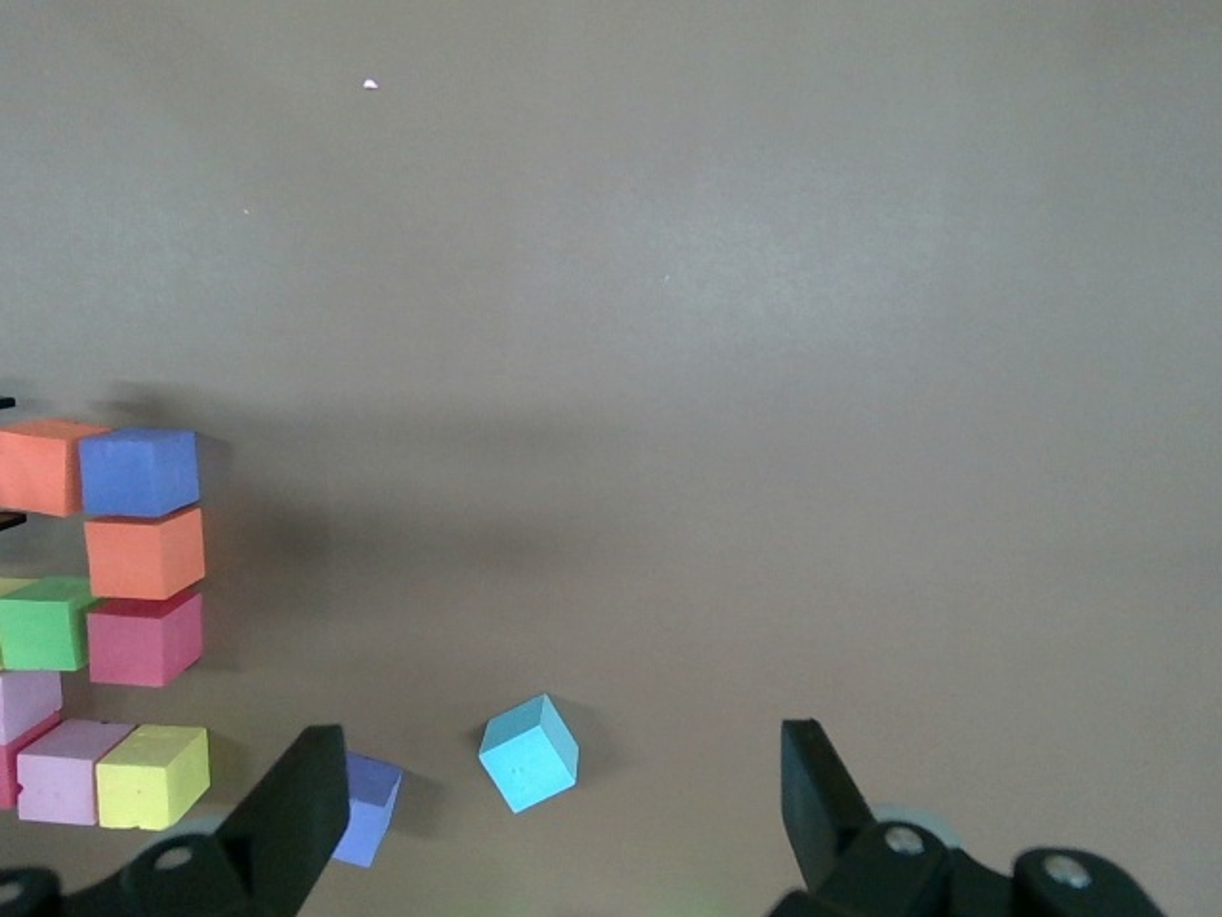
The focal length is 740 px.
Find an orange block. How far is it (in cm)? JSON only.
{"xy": [142, 558], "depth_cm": 57.2}
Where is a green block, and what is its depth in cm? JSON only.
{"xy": [44, 639], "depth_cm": 58.5}
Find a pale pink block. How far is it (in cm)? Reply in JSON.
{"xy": [31, 696], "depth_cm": 62.8}
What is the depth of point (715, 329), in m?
0.597
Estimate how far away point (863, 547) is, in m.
0.626
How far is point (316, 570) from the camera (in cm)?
63.9
